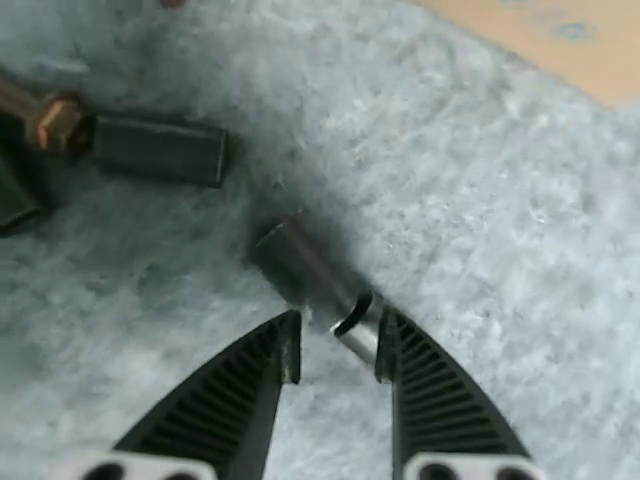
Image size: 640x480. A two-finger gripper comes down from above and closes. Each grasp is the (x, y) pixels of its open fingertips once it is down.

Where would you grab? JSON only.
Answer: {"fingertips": [[277, 339], [360, 237]]}

